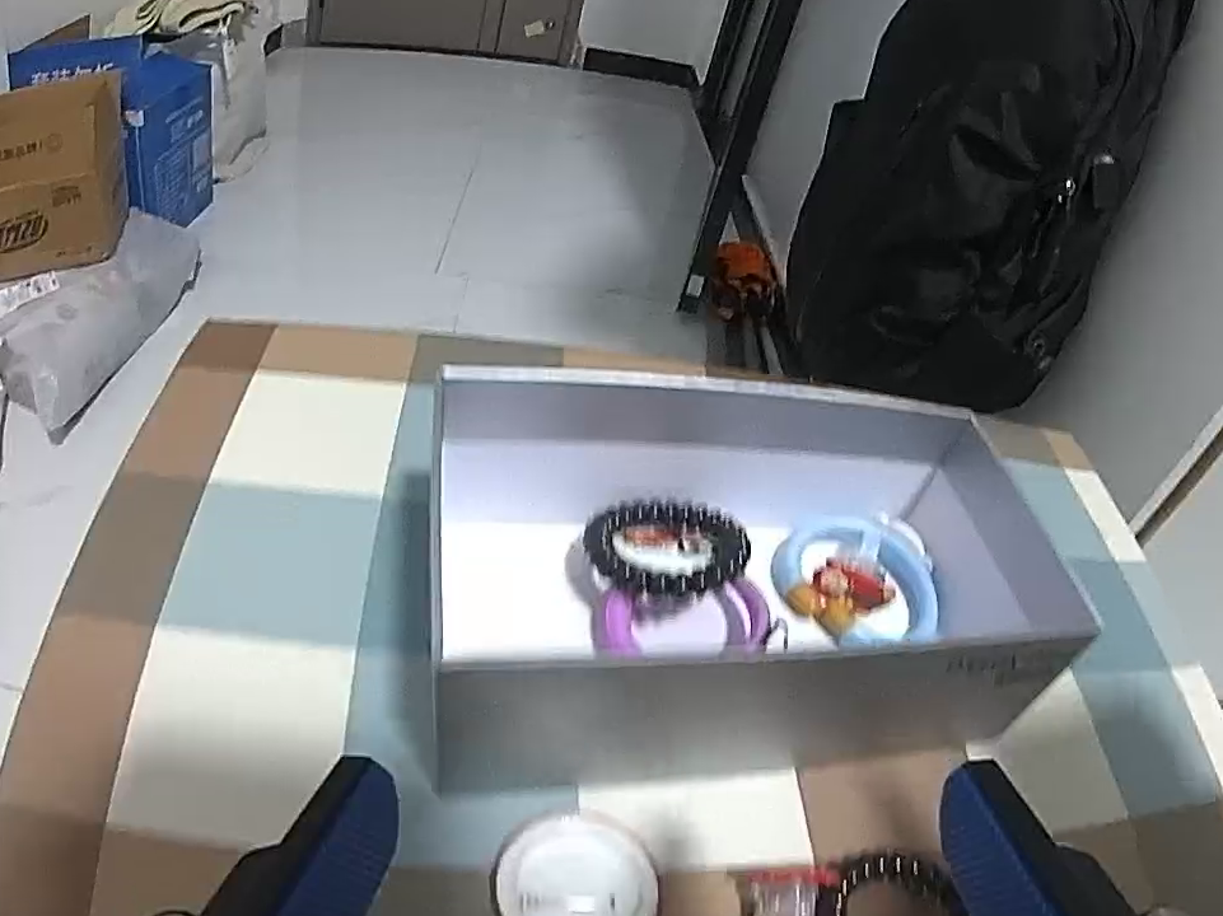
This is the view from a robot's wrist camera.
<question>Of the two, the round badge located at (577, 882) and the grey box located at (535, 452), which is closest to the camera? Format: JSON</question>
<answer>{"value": "round badge"}</answer>
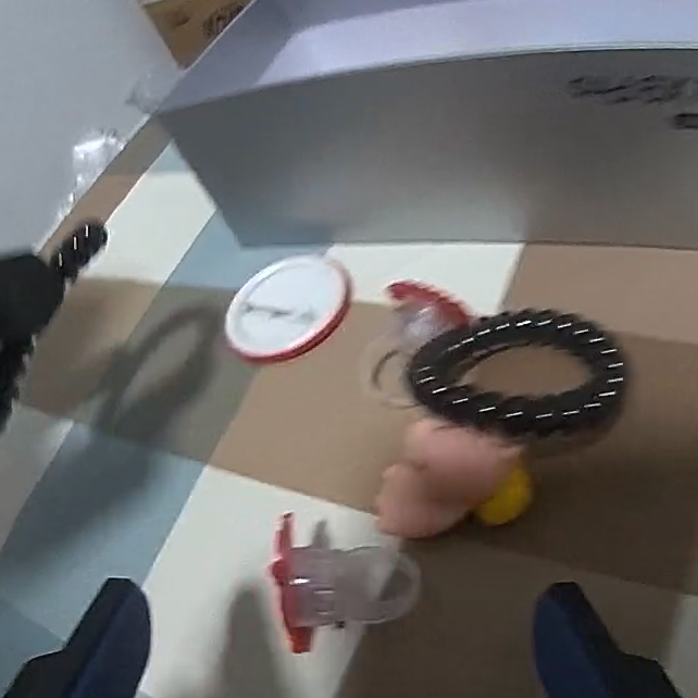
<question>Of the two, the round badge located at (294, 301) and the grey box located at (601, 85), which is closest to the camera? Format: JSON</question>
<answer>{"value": "grey box"}</answer>
